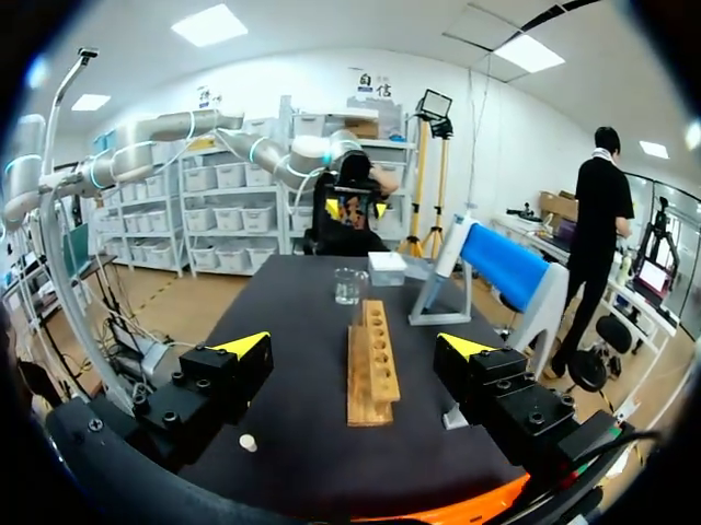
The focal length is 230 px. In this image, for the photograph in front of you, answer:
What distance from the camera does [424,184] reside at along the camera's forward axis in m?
2.386

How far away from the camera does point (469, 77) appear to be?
76.31 inches

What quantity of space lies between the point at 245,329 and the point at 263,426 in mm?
259

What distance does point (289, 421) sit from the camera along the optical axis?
0.275 metres

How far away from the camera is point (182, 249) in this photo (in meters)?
2.190

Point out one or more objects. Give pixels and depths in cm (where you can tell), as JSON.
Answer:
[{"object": "beaker", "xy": [348, 284]}, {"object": "rack", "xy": [372, 362], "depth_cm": 31.1}, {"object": "stopper", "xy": [249, 443]}]

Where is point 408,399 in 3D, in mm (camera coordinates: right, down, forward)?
(89, 241, 325)

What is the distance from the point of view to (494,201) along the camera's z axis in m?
2.502

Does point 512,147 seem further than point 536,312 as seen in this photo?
Yes

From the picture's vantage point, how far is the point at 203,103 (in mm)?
1933

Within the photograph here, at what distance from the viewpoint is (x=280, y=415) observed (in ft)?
0.935

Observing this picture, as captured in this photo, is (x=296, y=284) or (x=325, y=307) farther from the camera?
(x=296, y=284)

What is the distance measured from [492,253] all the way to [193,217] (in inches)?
98.65

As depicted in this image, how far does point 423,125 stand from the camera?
1666 millimetres

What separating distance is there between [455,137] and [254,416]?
9.334ft

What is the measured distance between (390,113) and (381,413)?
2585 mm

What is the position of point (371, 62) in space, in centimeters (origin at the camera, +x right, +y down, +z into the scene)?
(18.9, -215.4, 191.2)

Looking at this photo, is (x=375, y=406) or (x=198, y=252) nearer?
(x=375, y=406)
